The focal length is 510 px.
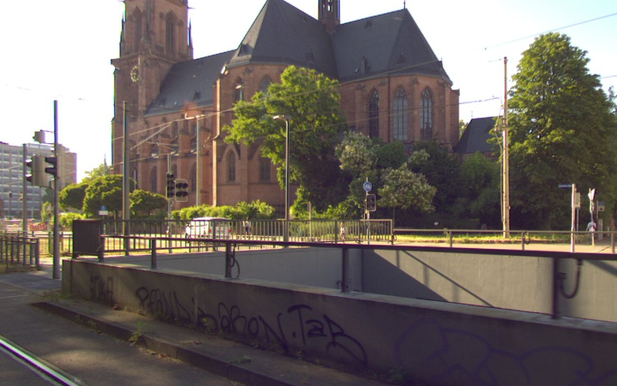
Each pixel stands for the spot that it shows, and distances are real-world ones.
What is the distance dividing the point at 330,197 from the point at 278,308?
137 ft

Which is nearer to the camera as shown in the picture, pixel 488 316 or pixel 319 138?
pixel 488 316

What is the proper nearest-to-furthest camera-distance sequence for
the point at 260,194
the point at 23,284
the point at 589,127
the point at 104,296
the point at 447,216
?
the point at 104,296
the point at 23,284
the point at 589,127
the point at 447,216
the point at 260,194

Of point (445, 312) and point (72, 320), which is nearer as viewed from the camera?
point (72, 320)

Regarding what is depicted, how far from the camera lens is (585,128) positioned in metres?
36.7

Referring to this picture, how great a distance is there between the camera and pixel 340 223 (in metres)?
47.1

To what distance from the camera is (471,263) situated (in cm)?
3037

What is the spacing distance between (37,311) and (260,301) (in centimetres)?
465

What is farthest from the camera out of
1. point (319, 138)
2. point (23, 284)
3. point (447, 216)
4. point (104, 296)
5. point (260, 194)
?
point (260, 194)

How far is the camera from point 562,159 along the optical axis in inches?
1412

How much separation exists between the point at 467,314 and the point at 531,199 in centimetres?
2802

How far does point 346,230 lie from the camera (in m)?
46.6

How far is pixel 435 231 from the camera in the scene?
4499cm

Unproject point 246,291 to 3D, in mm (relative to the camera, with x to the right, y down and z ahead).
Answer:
(-1440, 2293, 12271)

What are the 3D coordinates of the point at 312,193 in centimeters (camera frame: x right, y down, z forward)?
(59, 8, 5493)

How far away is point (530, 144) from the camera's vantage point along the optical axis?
41.5m

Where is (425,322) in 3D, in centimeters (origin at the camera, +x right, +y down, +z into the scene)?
(308, 330, 1302)

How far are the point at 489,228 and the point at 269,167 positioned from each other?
23036 mm

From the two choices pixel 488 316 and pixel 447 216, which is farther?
pixel 447 216

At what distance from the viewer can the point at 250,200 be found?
2478 inches

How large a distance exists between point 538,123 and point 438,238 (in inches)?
495

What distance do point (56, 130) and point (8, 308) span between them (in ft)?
15.1

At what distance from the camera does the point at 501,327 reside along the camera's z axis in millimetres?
11386
